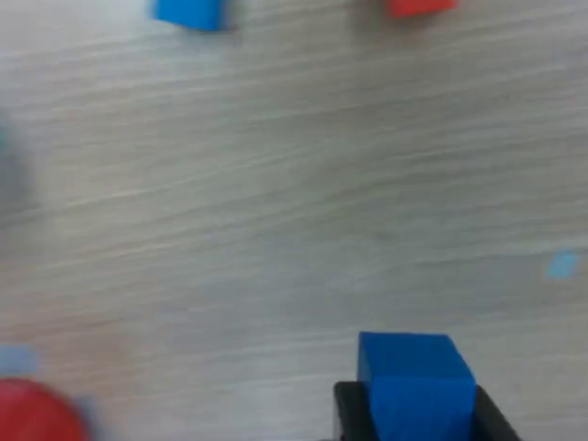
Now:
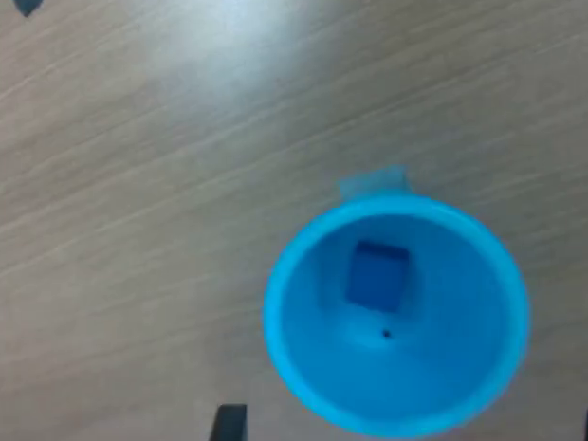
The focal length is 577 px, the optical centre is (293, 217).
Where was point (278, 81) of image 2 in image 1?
out of view
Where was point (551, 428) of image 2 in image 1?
[56, 308]
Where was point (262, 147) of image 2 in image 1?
out of view
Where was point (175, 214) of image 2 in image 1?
out of view
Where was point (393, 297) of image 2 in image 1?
out of view
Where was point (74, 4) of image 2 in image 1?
out of view
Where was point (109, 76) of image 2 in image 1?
out of view
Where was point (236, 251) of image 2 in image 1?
out of view
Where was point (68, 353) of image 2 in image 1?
out of view
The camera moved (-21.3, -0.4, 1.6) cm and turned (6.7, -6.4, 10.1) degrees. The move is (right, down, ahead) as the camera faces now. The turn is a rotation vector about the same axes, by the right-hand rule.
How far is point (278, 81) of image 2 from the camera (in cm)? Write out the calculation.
In image 1: out of view, so can't triangulate
Depth by eye: about 28.0 cm
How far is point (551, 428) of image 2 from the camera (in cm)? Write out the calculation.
In image 1: (56, 308)
Lens distortion: small
With the camera's turn undone = (56, 308) rotated by (-6.7, 6.4, -10.1) degrees = (147, 408)
Disparity in x = 147 - 551 = -404 px
Pixels from centre = 147 - 293 = -146 px
Depth = (focal length * move right - pixels from centre * move ahead) / disparity = (577 * (-21.3) - (-146) * 1.6) / (-404) = (-12290.1 - (-233.6)) / (-404) = -12056.5 / (-404) = 29.8 cm
